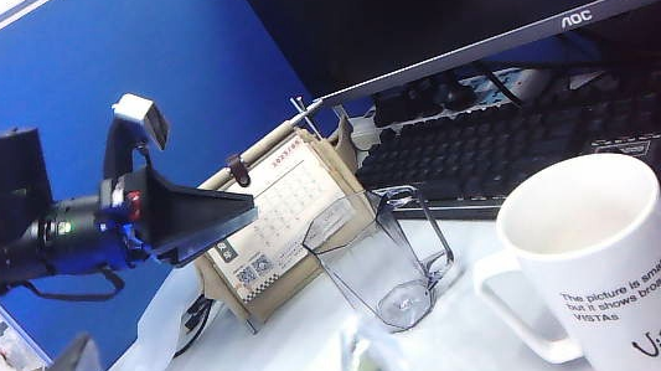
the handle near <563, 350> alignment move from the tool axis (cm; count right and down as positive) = 18.9, 22.8
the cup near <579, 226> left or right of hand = right
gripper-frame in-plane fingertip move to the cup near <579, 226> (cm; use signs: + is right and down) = 18.7, 14.8
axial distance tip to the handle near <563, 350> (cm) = 16.8
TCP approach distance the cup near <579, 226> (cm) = 19.4
